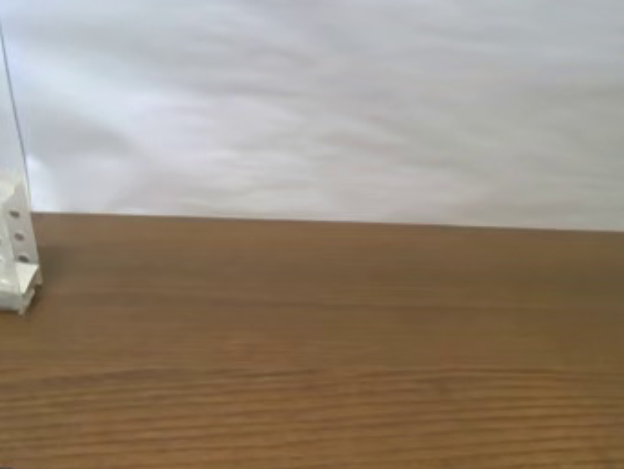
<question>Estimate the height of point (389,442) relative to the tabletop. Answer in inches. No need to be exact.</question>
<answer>Its height is 0 inches.</answer>
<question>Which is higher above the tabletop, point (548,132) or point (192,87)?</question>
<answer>Point (192,87) is higher.</answer>
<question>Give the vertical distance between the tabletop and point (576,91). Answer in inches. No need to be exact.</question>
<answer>Its height is 6 inches.</answer>
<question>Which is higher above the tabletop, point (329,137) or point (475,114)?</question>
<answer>Point (475,114) is higher.</answer>
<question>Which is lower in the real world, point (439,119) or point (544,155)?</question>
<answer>It's point (544,155).</answer>
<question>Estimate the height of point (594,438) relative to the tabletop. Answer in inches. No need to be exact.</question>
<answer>It's 0 inches up.</answer>
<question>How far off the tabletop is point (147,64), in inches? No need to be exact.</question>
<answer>It's 6 inches up.</answer>
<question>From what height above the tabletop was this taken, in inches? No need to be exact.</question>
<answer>It's 10 inches up.</answer>
